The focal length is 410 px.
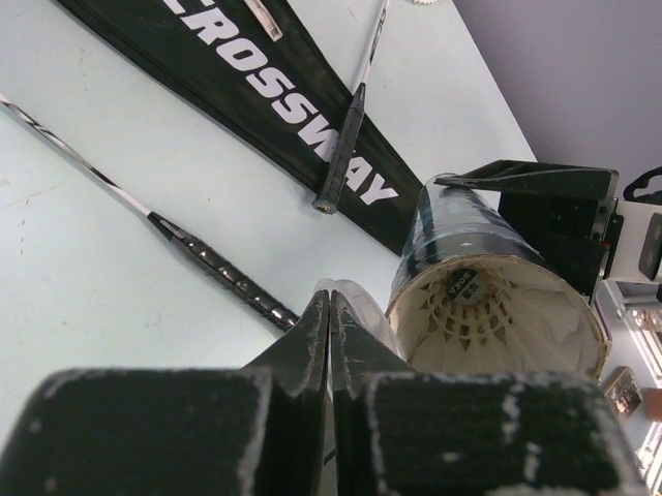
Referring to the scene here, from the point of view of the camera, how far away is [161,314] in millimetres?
398

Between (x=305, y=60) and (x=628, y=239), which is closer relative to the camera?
(x=628, y=239)

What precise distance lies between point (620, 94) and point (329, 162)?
0.510m

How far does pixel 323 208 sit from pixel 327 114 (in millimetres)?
137

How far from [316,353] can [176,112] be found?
0.428m

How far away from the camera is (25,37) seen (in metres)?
0.383

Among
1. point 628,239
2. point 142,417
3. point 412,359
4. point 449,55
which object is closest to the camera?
point 142,417

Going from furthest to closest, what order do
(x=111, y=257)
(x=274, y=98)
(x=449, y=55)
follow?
(x=449, y=55), (x=274, y=98), (x=111, y=257)

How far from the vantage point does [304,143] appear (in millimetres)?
504

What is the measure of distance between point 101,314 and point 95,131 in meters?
0.181

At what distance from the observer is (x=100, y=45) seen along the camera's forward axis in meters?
0.416

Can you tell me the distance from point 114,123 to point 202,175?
98 mm

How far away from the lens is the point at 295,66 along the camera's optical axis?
52.0 cm

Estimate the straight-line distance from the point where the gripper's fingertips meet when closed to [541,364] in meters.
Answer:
0.097

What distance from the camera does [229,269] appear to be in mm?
418

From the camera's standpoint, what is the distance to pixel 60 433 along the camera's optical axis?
0.031 metres

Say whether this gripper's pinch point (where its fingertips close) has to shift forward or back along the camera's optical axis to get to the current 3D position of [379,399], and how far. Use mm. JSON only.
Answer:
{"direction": "back", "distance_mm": 116}

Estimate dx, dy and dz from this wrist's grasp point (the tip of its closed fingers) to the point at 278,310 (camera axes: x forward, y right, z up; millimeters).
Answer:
(287, -58, -46)

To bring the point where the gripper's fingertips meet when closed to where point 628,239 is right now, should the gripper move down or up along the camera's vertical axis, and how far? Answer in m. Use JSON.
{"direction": "up", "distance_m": 0.026}

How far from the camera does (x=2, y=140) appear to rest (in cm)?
35.9

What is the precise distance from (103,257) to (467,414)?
41.9 centimetres

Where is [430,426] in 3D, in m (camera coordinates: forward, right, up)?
(0.032, 0.008, -0.014)

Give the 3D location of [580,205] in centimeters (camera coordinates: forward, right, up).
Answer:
(31.2, 19.2, 3.6)

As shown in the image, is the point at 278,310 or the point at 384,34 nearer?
the point at 278,310

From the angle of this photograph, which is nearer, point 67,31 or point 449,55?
point 67,31

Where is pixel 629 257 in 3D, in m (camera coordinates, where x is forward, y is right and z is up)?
(0.290, 0.214, -0.005)

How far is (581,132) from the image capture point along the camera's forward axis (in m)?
0.717
